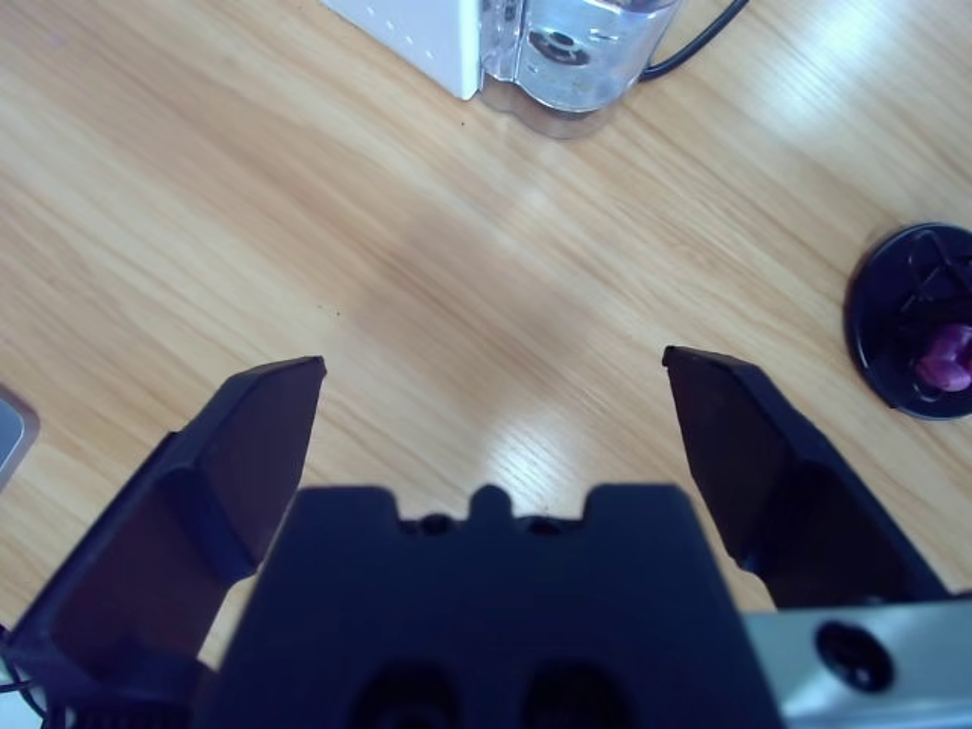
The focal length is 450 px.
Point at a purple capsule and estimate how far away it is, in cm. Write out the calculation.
Position in the image: (942, 357)
Edges: (943, 325), (943, 391)
Size in pixels = 391 − 325 = 66 px
Physical size ≈ 3.2 cm
Distance from the camera = focal length × physical size ÷ size in pixels = 450 × 3.2 ÷ 66 = 21.8 cm
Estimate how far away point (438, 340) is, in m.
0.242
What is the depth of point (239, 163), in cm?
23.7
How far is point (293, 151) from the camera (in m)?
0.239
